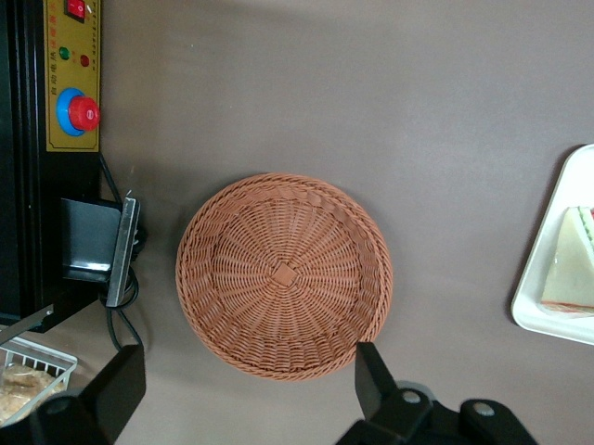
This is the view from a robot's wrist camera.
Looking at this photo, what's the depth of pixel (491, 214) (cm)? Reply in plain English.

From the viewpoint of this photo, pixel (491, 214) is 49.4 cm away.

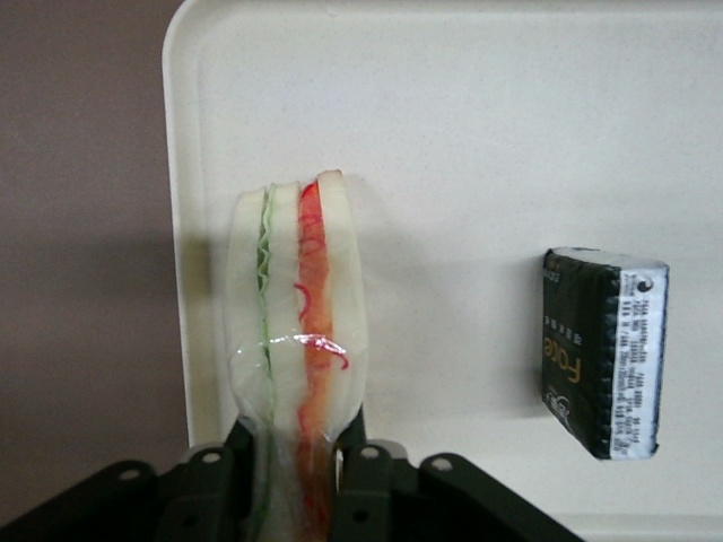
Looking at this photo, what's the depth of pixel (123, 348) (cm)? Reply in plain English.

From the viewpoint of this photo, pixel (123, 348) is 21.7 cm away.

